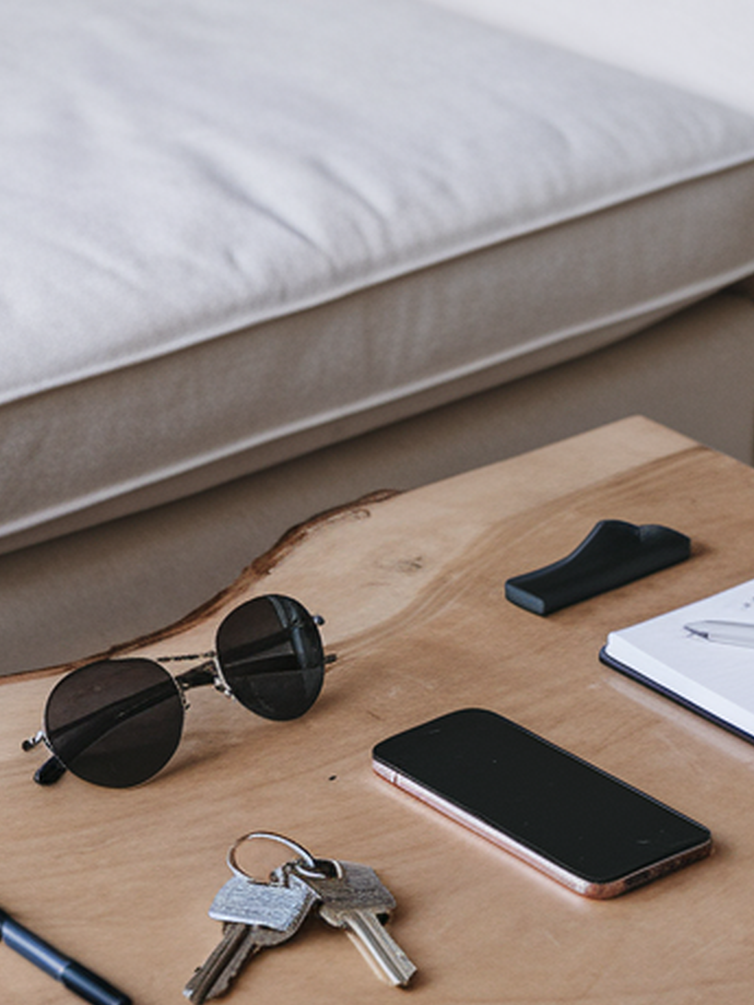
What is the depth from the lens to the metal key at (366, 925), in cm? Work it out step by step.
Opposite edges: (319, 877), (406, 986)
Physical span across the view ≈ 5.7 cm
Span in the image = √((406 − 319)² + (986 − 877)²) = 139 px
Focal length ≈ 2410 px
Distance from the camera = focal length × physical span ÷ span in the image = 2410 × 5.7 ÷ 139 = 98.8 cm
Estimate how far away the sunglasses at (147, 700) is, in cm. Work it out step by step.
Opposite edges: (23, 745), (321, 625)
Physical span across the view ≈ 14.5 cm
Span in the image = √((321 − 23)² + (745 − 625)²) = 321 px
Distance from the camera = focal length × physical span ÷ span in the image = 2410 × 14.5 ÷ 321 = 108.9 cm
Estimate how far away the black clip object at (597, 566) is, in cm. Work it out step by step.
Opposite edges: (505, 597), (675, 530)
Physical span across the view ≈ 9.3 cm
Span in the image = √((675 − 505)² + (597 − 530)²) = 183 px
Distance from the camera = focal length × physical span ÷ span in the image = 2410 × 9.3 ÷ 183 = 122.5 cm
